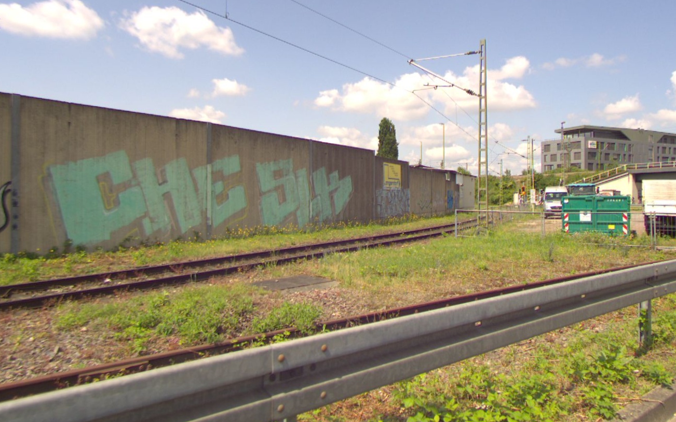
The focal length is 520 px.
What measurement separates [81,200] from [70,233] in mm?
919

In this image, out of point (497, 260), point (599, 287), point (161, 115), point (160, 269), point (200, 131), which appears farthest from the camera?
point (200, 131)

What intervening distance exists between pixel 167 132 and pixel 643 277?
13.7 m

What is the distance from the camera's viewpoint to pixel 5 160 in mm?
12799

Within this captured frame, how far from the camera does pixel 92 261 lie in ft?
44.4

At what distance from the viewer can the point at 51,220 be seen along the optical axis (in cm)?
1374

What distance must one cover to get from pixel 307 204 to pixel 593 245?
37.5 feet

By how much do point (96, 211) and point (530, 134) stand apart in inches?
1735

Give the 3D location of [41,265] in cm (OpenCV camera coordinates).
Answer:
(-623, 110, 1099)

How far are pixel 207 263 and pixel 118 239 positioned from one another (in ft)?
13.5

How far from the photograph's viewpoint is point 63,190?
45.8 ft

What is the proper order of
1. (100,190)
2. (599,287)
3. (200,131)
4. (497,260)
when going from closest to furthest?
1. (599,287)
2. (497,260)
3. (100,190)
4. (200,131)

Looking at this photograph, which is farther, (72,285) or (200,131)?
(200,131)

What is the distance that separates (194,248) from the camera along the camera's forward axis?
14.8 meters

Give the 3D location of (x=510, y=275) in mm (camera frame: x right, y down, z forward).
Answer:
(3535, 1274, 10590)

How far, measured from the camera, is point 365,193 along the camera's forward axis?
88.7 ft

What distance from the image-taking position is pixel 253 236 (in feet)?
60.7

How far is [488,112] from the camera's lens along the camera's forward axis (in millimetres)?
19912

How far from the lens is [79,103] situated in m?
14.2

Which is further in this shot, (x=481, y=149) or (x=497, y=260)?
(x=481, y=149)

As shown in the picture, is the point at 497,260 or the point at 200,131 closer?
the point at 497,260

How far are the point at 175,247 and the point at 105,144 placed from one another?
362 cm

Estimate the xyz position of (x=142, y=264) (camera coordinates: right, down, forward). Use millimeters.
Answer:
(-4798, 1256, 12744)
